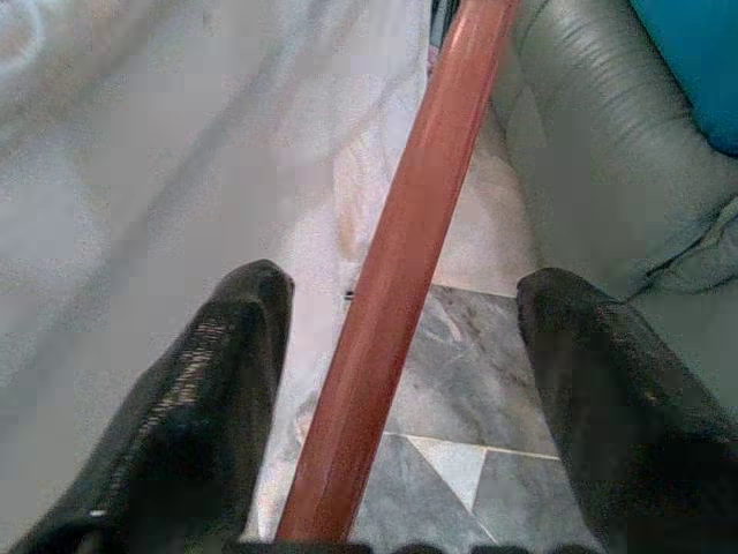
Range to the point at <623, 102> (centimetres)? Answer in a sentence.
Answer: Seen from the camera, the point at <623, 102> lies at a depth of 65.7 cm.
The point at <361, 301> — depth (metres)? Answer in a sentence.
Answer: Measured from the camera, the point at <361, 301> is 0.109 m away.
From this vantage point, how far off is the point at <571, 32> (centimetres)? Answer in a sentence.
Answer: From the lens, the point at <571, 32> is about 77.7 cm away.
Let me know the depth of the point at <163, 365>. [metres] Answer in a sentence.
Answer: The depth of the point at <163, 365> is 0.063 m.
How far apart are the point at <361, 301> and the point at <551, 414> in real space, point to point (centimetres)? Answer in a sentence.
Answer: distance from the point at <361, 301> to the point at <551, 414> is roughly 4.6 cm
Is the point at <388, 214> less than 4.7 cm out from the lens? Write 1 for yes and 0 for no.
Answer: 0
